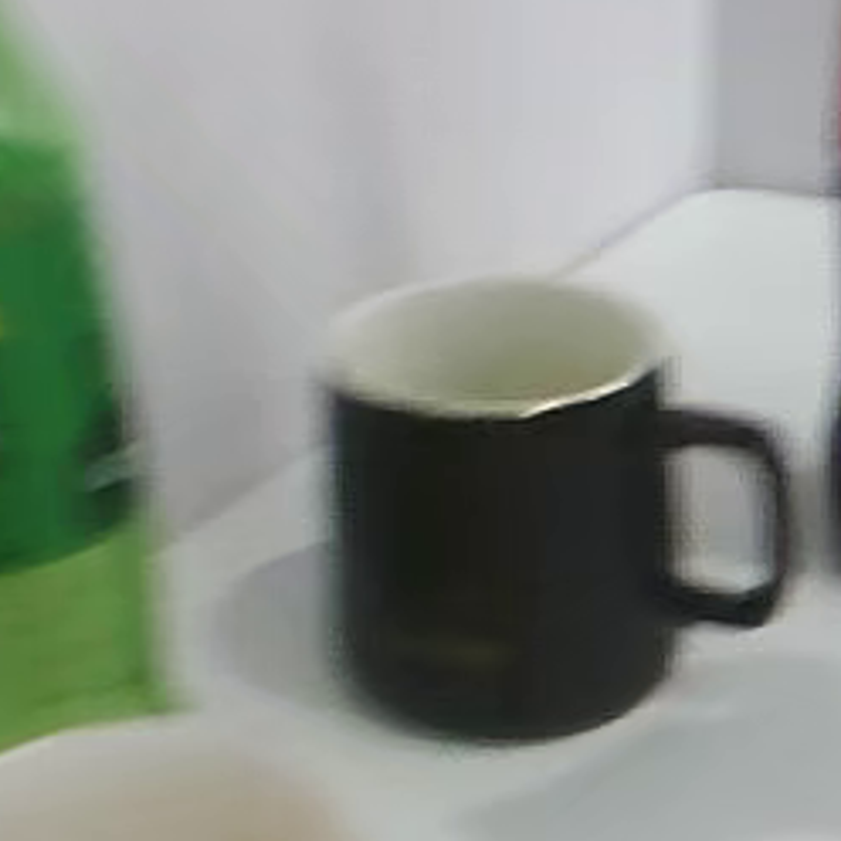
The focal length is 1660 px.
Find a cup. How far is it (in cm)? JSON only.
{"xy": [513, 595], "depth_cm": 37.1}
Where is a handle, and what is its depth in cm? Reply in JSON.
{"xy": [754, 608], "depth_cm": 38.9}
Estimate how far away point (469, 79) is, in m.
0.565
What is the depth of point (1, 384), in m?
0.266
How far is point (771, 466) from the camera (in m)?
0.371
